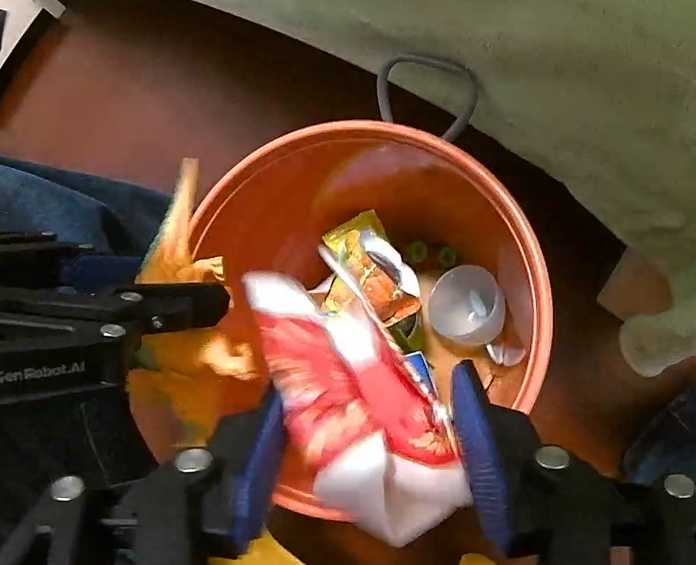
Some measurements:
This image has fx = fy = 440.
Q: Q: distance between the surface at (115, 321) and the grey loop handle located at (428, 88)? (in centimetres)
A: About 25.8cm apart.
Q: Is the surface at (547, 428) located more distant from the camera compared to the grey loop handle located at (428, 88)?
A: yes
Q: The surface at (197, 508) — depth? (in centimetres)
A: About 6.7cm from the camera.
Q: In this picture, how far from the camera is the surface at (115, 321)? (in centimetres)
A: About 10.5cm.
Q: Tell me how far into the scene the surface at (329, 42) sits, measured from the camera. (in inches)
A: I'd say 12.5in.
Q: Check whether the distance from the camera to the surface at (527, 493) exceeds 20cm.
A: no
